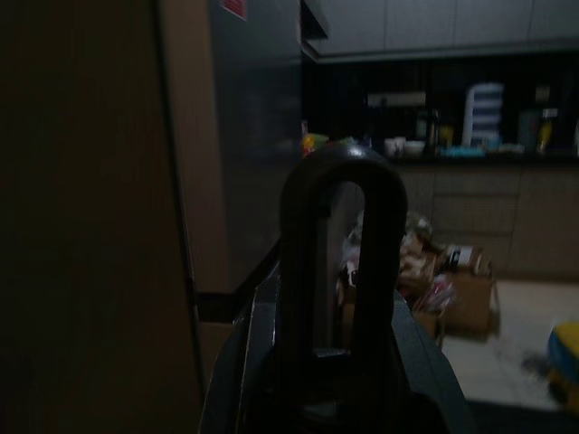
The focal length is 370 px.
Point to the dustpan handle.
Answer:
(344, 180)

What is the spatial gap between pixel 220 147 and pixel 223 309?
197 millimetres

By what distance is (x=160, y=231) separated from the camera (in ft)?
1.410

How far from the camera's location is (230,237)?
1.388ft

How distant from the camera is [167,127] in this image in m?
0.395

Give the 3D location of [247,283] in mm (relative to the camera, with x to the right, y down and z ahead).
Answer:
(-58, 93, 490)

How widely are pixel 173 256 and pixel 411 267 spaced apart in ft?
4.068

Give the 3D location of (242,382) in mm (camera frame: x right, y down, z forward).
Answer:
(-9, 30, 65)

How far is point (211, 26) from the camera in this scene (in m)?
0.364

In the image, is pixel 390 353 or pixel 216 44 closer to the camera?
pixel 390 353

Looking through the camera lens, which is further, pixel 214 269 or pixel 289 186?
pixel 214 269

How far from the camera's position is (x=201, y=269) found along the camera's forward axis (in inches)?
17.11

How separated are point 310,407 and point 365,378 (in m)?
0.012

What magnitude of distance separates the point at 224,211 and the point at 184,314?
0.151 m

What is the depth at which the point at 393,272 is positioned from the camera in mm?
70

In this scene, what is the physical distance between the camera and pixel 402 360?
0.068 m

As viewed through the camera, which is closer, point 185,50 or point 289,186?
point 289,186

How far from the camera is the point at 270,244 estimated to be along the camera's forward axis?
57.9 cm
